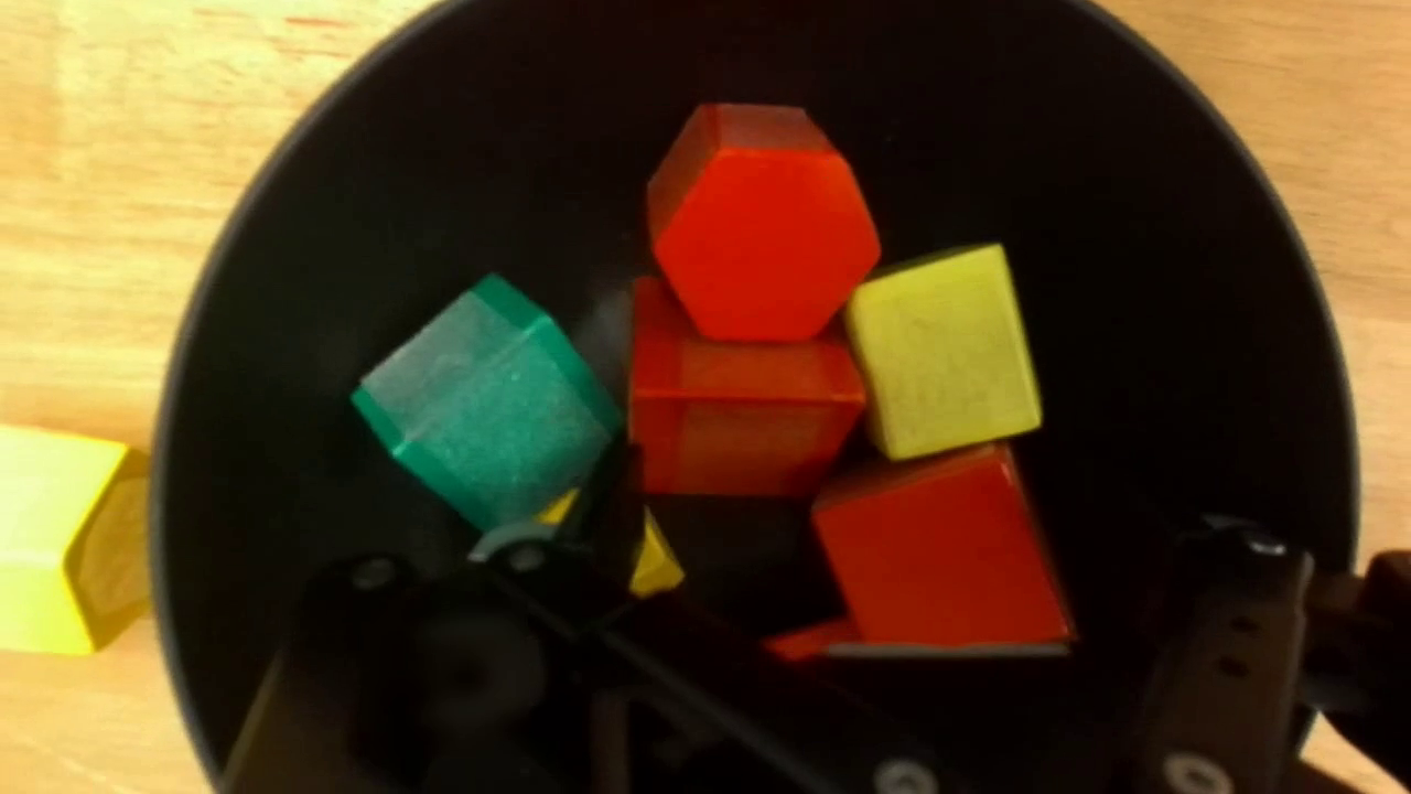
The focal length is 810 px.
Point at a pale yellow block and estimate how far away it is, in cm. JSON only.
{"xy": [947, 360], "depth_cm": 14.2}
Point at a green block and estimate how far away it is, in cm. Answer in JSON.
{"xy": [486, 403], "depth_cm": 14.2}
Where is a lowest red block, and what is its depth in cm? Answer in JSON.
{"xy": [947, 562], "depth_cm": 14.8}
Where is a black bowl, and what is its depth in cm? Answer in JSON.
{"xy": [176, 385], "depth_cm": 10.5}
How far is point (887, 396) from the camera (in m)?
0.14
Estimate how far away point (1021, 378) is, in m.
0.14
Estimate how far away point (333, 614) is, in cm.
9.9
